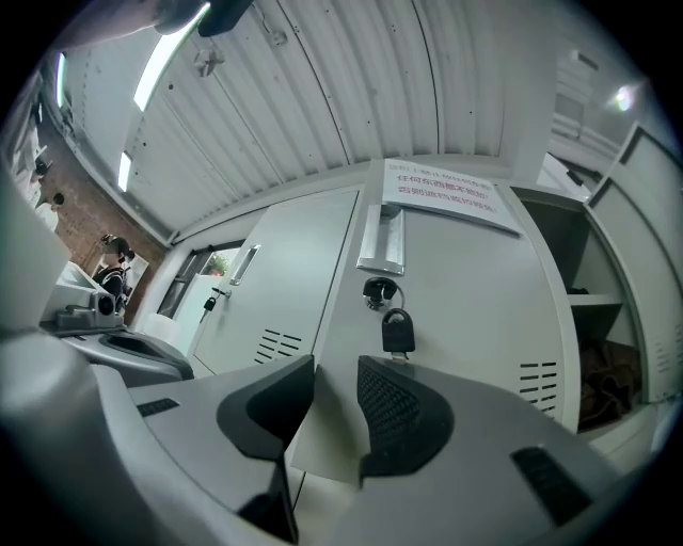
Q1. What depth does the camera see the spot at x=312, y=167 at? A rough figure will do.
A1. 128 centimetres from the camera.

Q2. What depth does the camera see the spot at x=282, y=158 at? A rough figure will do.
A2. 123 centimetres from the camera.

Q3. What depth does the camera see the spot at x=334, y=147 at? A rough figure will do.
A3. 108 centimetres from the camera.

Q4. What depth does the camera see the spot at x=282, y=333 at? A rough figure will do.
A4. 20 centimetres from the camera.

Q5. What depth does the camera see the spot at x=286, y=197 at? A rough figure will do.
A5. 139 centimetres from the camera.

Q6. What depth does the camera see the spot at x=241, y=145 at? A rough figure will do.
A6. 113 centimetres from the camera.

